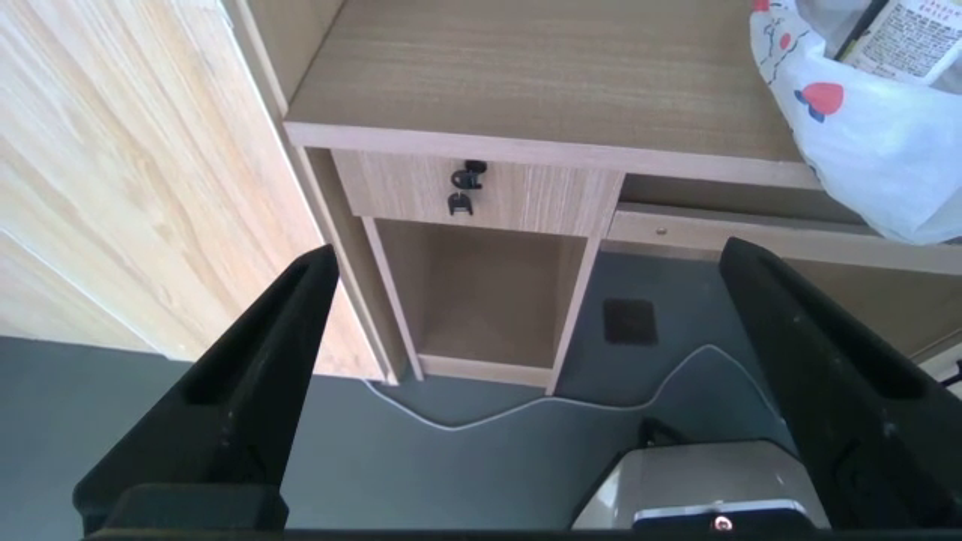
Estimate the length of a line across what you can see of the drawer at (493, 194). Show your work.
Real span: about 28.7 cm
Edges: (343, 182), (613, 205)
Span in pixels = sqrt((613 - 343)^2 + (205 - 182)^2) = 271 px
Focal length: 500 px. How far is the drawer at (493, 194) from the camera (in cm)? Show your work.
Depth = focal length * real span / span in pixels = 500 * 28.7 / 271 = 53.0 cm
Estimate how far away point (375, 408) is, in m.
1.034
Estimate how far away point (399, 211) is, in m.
0.560
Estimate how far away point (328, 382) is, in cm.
106.8
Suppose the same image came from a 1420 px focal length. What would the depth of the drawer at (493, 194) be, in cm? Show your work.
Depth = focal length * real span / span in pixels = 1420 * 28.7 / 271 = 150.4 cm
